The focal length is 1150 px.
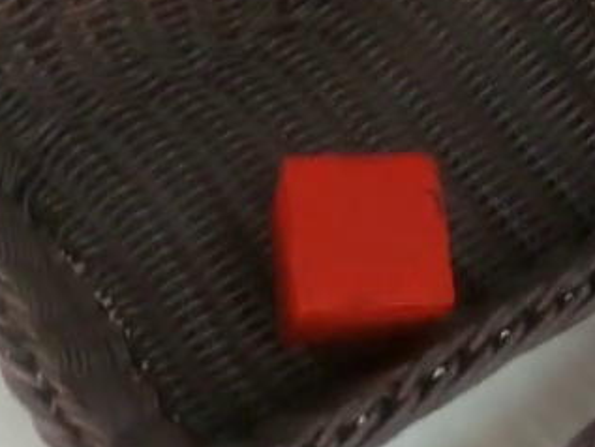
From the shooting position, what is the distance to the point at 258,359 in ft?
1.24

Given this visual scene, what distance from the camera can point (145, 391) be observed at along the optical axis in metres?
0.37

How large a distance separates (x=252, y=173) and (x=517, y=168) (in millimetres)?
94

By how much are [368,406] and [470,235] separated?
102 mm

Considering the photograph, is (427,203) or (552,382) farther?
(552,382)

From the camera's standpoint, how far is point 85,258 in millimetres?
389

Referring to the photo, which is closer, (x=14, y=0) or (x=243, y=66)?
(x=14, y=0)

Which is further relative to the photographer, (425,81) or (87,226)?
(425,81)

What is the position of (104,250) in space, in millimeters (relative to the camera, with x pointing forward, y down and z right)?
(390, 9, -66)

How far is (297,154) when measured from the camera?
0.41 meters

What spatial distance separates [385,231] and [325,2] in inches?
4.90

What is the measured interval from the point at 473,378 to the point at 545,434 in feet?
0.26

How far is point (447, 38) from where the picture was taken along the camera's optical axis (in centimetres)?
42.9

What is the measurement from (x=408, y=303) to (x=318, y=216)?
0.04m

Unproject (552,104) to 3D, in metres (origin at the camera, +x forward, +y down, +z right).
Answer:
(0.422, -0.042, 0.092)

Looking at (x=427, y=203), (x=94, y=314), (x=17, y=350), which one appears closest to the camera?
(x=17, y=350)

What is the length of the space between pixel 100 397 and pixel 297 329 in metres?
0.06

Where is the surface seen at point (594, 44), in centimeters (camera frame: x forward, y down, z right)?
(43.1, -6.5, 10.8)

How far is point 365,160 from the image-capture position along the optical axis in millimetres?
349

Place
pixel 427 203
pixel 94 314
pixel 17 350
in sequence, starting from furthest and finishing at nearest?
1. pixel 94 314
2. pixel 427 203
3. pixel 17 350

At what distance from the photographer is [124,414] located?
0.34m

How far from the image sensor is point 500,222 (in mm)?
405

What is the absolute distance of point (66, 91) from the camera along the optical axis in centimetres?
39.9
